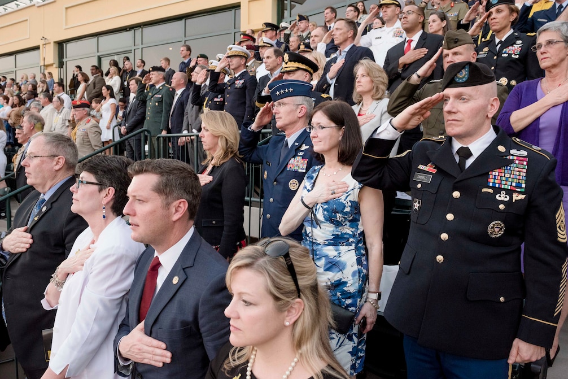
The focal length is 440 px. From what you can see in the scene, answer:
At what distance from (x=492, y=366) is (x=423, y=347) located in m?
0.27

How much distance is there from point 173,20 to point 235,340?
49.6ft

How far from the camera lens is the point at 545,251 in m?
1.74

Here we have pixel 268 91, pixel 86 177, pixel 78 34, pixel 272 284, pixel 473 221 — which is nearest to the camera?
pixel 272 284

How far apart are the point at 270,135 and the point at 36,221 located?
9.12 ft

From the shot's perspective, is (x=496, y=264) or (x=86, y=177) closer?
(x=496, y=264)

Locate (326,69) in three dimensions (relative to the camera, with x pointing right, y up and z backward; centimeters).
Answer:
(55, 155, -569)

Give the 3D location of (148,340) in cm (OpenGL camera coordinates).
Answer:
(-59, -65, -191)

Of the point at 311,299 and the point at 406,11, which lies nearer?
the point at 311,299

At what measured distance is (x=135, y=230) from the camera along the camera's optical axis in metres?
2.09

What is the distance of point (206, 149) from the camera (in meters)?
3.62

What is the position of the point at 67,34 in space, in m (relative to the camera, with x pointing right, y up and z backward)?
(-8.99, 6.42, -18.27)

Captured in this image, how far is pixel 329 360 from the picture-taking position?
1557 millimetres

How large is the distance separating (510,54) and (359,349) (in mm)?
3129

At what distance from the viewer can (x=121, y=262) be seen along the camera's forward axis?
7.73 ft

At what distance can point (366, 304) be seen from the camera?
8.17 feet

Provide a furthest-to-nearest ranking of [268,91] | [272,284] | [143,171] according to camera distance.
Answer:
[268,91]
[143,171]
[272,284]

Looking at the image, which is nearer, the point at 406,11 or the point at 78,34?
the point at 406,11

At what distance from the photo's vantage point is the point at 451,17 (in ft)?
21.0

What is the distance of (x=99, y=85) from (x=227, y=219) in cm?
1081

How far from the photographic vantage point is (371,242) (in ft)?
8.31

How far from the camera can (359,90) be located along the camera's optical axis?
4093mm

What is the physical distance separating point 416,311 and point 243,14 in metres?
12.1
